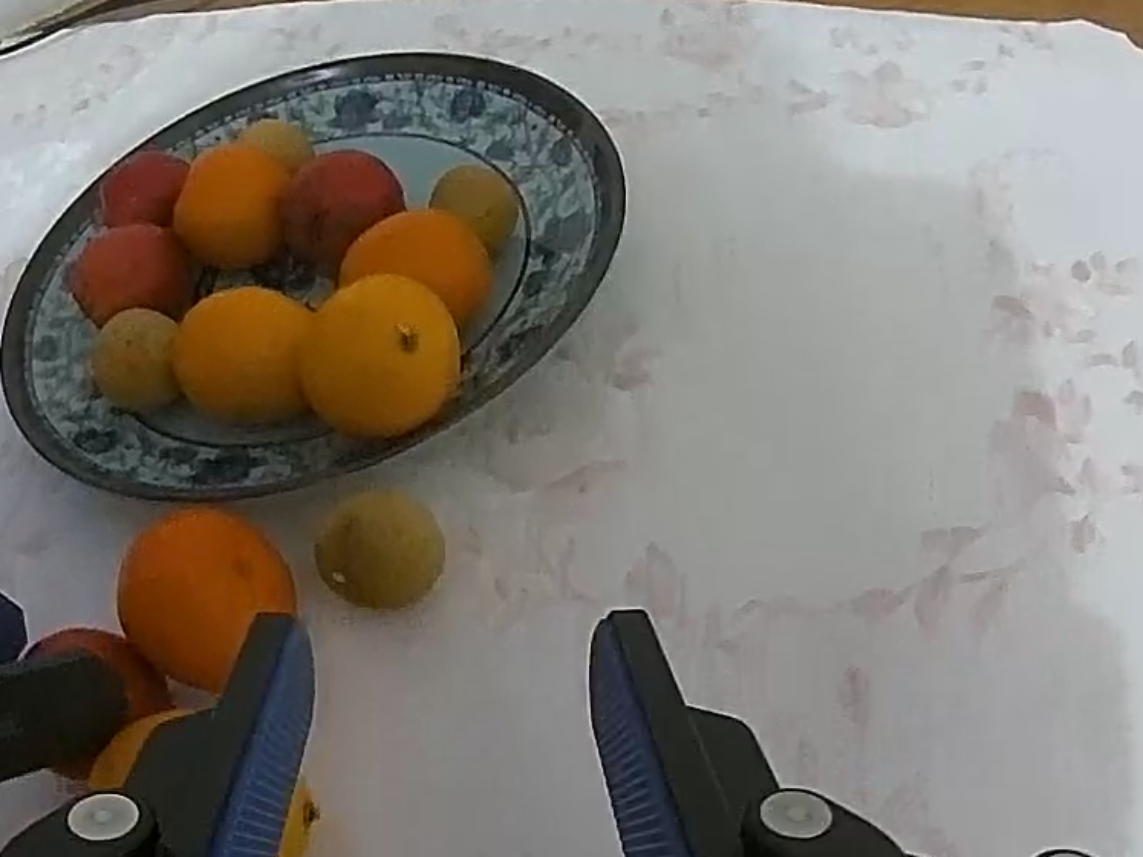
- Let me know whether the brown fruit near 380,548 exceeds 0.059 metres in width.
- No
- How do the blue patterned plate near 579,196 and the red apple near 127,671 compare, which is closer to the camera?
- The red apple
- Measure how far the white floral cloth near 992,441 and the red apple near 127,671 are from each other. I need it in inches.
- 7.1 inches
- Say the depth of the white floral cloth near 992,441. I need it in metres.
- 0.178 metres
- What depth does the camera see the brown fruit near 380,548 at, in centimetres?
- 17.8 centimetres
